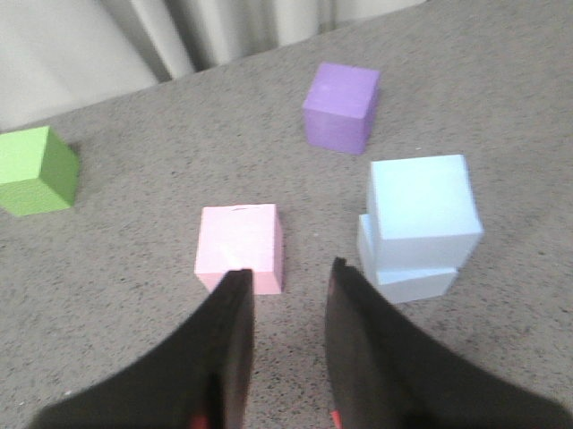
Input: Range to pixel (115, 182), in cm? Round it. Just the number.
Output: 47
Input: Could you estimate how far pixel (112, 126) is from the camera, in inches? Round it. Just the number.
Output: 20
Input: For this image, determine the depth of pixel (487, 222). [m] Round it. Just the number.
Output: 0.40
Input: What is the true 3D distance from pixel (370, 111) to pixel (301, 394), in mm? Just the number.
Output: 259
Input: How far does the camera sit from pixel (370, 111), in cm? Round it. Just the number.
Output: 42
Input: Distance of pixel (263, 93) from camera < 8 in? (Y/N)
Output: N.
